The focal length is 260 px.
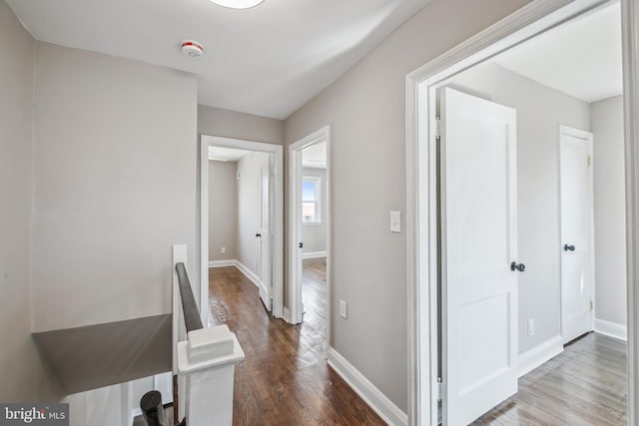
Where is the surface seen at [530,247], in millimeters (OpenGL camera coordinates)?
(1816, -300, -2230)

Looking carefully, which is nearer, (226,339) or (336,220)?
(226,339)

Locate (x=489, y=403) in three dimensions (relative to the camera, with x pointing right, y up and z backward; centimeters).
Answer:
(114, -128, -174)

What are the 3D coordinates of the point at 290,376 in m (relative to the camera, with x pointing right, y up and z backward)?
(-0.24, -1.34, -2.12)

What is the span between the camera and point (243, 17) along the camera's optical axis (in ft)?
4.83

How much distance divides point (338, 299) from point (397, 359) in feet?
2.30

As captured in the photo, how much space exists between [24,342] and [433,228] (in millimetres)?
2531

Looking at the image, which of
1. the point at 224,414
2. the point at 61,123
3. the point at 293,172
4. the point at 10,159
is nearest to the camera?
the point at 224,414

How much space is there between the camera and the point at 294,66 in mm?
2016

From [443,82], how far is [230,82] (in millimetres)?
1734

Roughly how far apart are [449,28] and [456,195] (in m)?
0.88

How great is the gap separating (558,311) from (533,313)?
46cm

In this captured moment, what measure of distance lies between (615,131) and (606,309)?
75.4 inches

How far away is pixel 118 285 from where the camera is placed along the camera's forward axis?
72.8 inches

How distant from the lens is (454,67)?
1.29m

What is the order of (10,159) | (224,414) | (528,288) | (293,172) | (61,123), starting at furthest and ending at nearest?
(293,172) → (528,288) → (61,123) → (10,159) → (224,414)

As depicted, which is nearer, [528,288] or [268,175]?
[528,288]

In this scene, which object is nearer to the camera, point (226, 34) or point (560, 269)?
point (226, 34)

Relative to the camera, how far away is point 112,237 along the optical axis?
1834 millimetres

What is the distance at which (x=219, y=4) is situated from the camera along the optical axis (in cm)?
133

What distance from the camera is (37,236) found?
64.7 inches

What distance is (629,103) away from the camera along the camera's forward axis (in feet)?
2.59

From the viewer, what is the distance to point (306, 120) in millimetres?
2717
